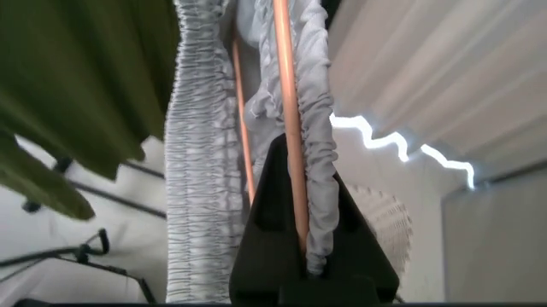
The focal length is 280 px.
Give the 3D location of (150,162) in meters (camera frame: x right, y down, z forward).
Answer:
(-0.500, 0.038, 1.133)

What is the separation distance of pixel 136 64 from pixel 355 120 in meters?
1.109

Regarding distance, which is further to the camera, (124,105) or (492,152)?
(492,152)

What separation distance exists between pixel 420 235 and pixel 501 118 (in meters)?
0.619

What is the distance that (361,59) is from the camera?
107.2cm

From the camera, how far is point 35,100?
39.2 centimetres

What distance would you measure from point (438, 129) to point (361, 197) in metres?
0.721

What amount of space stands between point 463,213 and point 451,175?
0.230 meters

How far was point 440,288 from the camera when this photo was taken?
3.978 feet

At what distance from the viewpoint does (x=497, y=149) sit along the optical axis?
1.313 m

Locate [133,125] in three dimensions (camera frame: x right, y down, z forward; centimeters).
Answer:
(-30.7, -6.1, 60.8)

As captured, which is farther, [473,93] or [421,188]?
[421,188]

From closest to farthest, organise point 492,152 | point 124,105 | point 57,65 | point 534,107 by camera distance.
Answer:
point 57,65 → point 124,105 → point 534,107 → point 492,152

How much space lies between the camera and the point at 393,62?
3.419ft

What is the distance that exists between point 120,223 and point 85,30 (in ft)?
2.698

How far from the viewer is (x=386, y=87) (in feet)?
3.777

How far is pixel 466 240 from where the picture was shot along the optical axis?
1247 mm

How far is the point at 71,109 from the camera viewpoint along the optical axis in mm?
449

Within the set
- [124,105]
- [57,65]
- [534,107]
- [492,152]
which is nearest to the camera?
[57,65]

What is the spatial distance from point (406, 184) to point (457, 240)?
0.339m

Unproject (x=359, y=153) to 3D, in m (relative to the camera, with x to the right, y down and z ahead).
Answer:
(0.429, 0.003, 1.360)

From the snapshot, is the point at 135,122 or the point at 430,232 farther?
the point at 430,232

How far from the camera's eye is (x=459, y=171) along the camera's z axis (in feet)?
4.925
